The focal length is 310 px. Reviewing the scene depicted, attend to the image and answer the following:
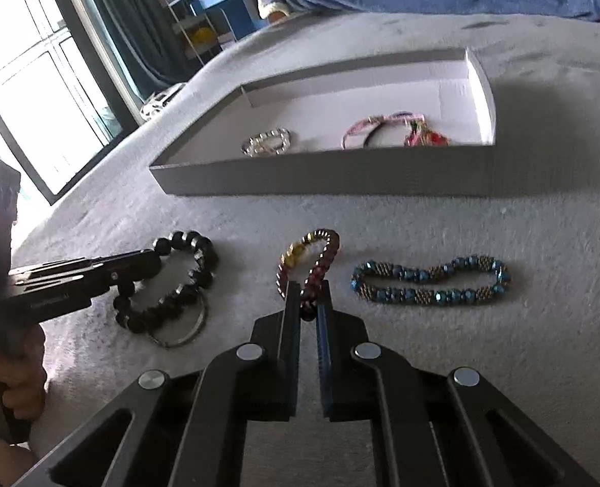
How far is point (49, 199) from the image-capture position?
1.529m

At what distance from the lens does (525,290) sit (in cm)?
11.7

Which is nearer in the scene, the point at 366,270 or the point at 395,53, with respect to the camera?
the point at 366,270

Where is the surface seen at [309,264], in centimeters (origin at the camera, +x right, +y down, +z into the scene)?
(0.6, 1.2, 17.6)

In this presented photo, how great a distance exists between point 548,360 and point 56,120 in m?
2.337

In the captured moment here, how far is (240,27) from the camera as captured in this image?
1.637m

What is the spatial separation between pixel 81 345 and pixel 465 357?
0.822 feet

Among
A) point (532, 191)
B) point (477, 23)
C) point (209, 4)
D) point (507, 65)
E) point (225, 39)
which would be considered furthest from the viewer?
point (225, 39)

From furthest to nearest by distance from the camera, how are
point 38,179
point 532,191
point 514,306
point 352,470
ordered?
point 38,179
point 532,191
point 514,306
point 352,470

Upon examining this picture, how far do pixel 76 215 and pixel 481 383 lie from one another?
0.478 meters

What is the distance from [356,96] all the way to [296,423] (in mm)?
305

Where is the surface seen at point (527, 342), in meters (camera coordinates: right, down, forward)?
(0.095, 0.044, 0.102)

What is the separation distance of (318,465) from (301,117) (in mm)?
310

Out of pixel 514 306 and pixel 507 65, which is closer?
pixel 514 306

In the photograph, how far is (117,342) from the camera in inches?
7.12

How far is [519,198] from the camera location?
152mm

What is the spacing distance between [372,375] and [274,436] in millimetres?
70

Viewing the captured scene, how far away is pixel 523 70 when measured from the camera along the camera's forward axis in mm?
252

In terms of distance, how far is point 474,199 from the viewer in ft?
0.543

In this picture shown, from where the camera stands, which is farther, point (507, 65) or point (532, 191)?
point (507, 65)

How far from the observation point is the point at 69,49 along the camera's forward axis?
1342 mm

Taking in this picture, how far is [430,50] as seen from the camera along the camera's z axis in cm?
25.6

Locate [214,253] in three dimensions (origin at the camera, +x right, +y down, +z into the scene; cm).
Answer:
(-5.9, 0.7, 21.2)
